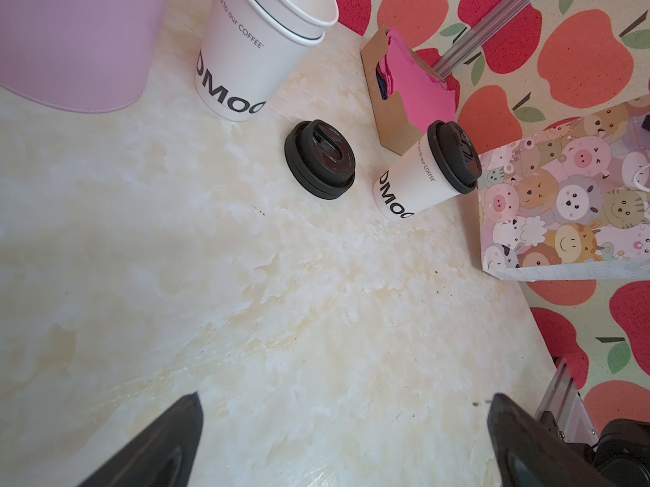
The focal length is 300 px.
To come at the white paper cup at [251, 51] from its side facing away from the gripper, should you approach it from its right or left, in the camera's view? left
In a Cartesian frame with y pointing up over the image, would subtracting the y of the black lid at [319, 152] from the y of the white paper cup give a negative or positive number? positive
